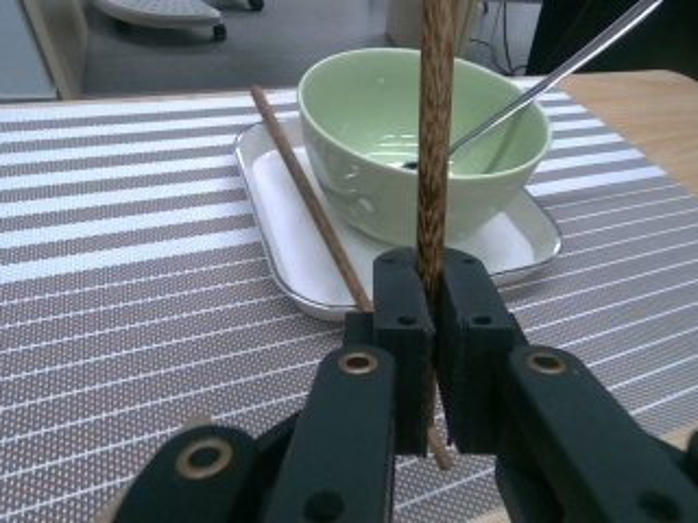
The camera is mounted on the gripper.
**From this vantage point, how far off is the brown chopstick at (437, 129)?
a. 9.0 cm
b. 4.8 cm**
a.

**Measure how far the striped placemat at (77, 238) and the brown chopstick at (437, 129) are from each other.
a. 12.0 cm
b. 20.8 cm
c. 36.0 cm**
b.

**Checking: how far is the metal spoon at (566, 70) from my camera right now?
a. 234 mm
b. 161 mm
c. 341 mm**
a.

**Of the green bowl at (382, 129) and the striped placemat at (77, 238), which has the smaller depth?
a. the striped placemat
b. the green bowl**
a.

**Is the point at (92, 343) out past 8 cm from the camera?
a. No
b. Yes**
b.

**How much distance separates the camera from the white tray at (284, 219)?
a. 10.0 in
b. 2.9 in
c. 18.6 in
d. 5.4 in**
a.

